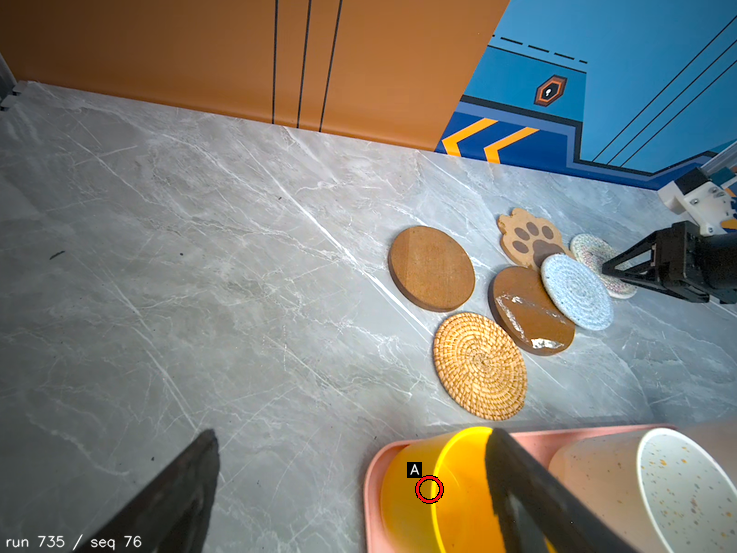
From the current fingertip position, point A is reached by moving 2 inches to the right, 4 inches down and 2 inches forward.
